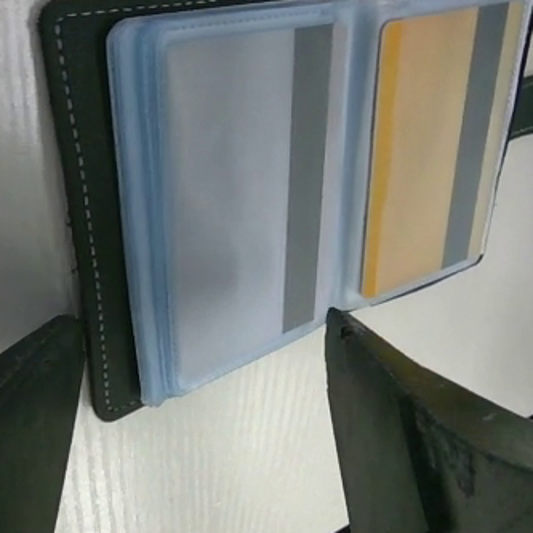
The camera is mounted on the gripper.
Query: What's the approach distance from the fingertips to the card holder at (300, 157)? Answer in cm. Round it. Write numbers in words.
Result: four centimetres
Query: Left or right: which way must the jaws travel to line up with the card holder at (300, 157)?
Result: right
